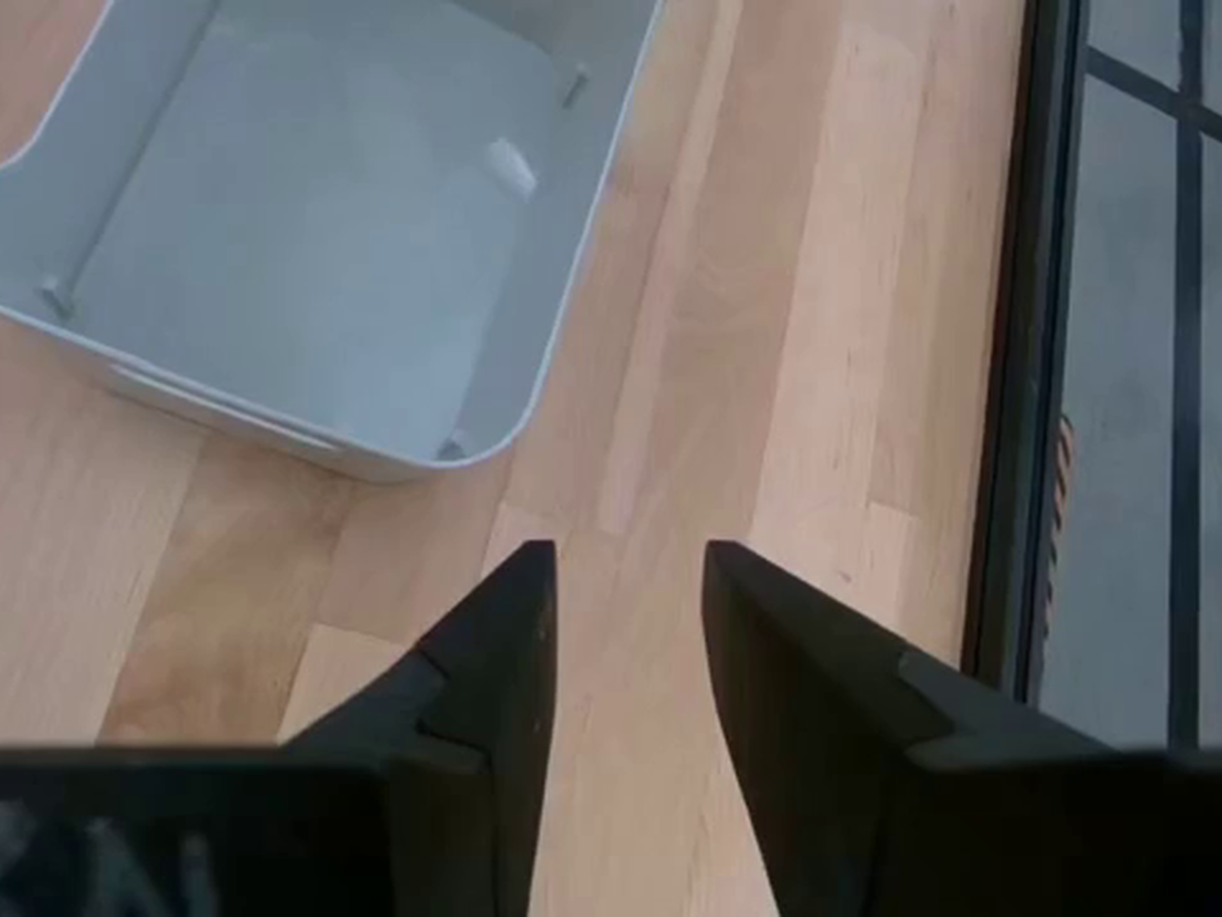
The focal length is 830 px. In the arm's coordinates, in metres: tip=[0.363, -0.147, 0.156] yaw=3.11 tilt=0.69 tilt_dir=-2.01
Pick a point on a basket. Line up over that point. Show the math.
Basket: at (327, 230)
Where the gripper would land: (421, 643)
Offset right in the image ≈ -0.037 m
Offset up in the image ≈ 0.135 m
Image right, in the arm's axes = (cos(yaw), sin(yaw)) = (cos(3.11), sin(3.11)) = (-1.000, 0.032)
Image up, in the arm's axes = (-sin(yaw), cos(yaw)) = (-0.032, -1.000)
Move = offset right * image right + offset up * image up = -0.037 * (-1.000, 0.032) + 0.135 * (-0.032, -1.000) = (0.033, -0.136) m
Goal = tip + move = (0.363, -0.147) + (0.033, -0.136) = (0.396, -0.283) m
Distance to move = sqrt(0.033^2 + (-0.136)^2) = 0.140 m
Lined up before moving (within 0.02 m)? 0.140 >= 0.02, so no
